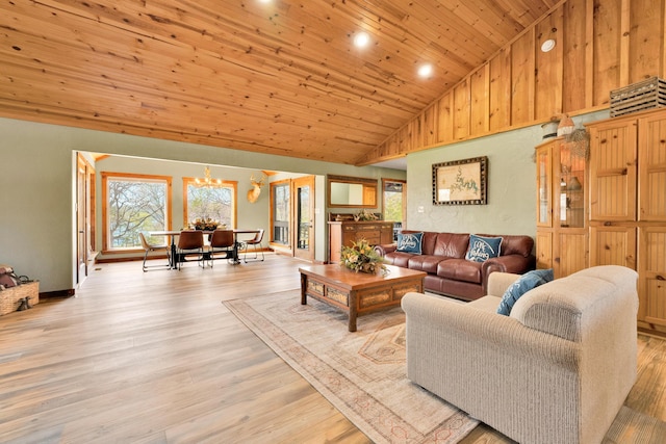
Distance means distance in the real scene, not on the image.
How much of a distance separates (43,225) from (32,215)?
0.16m

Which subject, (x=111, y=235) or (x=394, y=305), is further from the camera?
(x=111, y=235)

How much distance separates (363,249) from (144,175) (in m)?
6.78

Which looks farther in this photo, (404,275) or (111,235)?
(111,235)

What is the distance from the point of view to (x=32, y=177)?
157 inches

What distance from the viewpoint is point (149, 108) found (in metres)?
4.22

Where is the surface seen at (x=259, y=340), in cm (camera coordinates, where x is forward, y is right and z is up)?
(270, -67, -108)

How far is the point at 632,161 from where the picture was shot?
283cm

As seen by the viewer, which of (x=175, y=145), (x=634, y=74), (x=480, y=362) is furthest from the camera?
(x=175, y=145)

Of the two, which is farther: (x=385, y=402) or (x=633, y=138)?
(x=633, y=138)

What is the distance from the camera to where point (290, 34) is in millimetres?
3561

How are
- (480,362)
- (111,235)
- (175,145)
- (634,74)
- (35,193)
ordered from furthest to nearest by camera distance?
(111,235) > (175,145) > (35,193) > (634,74) > (480,362)

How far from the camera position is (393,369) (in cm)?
217

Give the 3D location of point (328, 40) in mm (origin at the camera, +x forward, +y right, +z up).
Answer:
(3750, -59, 2294)

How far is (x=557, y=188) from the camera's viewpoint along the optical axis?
3529mm

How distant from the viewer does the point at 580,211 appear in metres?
3.32

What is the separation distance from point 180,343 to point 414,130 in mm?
5253

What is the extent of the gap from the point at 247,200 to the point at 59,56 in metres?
5.95

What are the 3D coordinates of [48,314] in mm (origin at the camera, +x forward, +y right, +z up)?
(3383, -3234, -1052)

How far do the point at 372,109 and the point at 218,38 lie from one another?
2815 mm

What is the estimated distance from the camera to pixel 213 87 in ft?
13.4

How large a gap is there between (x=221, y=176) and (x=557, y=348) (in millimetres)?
8612

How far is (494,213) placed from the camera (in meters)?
4.68
